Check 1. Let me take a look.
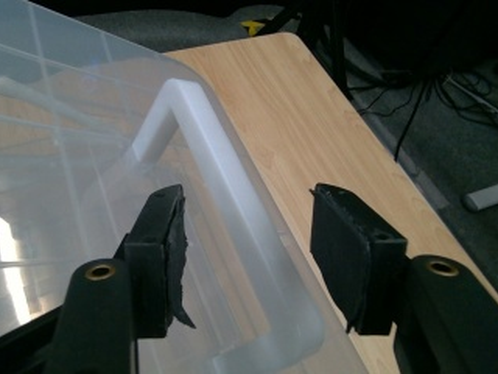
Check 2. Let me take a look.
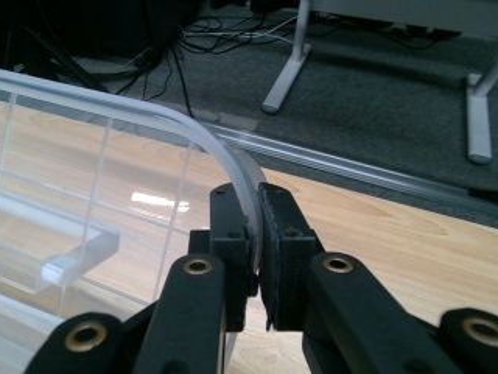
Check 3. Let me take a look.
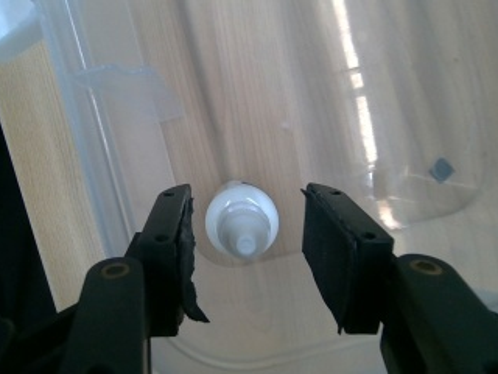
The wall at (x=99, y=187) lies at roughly 0.19 m from the camera.
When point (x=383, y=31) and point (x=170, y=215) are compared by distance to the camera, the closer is point (x=170, y=215).
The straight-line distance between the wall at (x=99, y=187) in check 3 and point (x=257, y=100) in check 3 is 0.10 m.
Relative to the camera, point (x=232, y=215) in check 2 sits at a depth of 0.09 m.
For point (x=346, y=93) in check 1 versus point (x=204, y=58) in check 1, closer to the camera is point (x=204, y=58) in check 1.
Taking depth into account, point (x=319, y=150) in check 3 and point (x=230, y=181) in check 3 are 0.05 m apart.
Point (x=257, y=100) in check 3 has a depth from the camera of 0.19 m.
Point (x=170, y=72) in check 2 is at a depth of 1.58 m.
